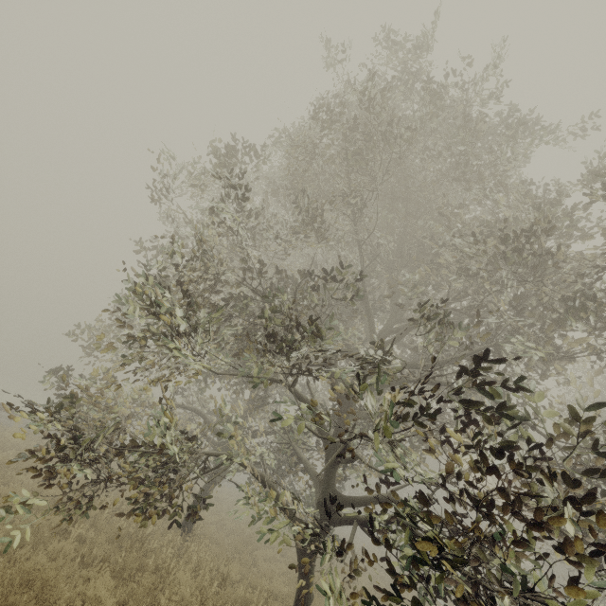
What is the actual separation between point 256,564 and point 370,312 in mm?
10106

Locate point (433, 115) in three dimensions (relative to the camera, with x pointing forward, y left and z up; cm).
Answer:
(779, -335, 483)

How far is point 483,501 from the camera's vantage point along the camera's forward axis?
299 cm

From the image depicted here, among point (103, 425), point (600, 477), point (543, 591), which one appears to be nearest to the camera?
point (543, 591)

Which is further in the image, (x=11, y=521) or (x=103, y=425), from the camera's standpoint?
(x=11, y=521)

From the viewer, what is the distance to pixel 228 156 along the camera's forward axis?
838 cm

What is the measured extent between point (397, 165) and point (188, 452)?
8769mm

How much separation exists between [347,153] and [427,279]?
416 cm

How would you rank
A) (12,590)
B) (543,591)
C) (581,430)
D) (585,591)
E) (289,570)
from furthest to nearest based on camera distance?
(289,570) > (12,590) > (581,430) > (543,591) > (585,591)

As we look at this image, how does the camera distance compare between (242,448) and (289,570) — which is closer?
(242,448)

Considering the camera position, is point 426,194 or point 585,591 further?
point 426,194

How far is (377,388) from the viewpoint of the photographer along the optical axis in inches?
110

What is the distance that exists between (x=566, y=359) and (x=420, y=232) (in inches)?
193

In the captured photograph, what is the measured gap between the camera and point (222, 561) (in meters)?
9.03

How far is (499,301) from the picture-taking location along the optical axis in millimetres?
7750

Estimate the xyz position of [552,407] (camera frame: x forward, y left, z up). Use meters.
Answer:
(7.01, -5.77, -2.42)

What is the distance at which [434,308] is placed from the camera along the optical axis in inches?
283

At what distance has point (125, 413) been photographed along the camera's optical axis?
20.5 ft

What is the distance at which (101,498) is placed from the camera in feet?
33.9

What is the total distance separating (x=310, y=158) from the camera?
870 centimetres

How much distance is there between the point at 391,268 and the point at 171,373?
23.7 ft

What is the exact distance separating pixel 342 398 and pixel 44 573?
237 inches

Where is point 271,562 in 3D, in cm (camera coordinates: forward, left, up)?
(1174, 123, -1007)
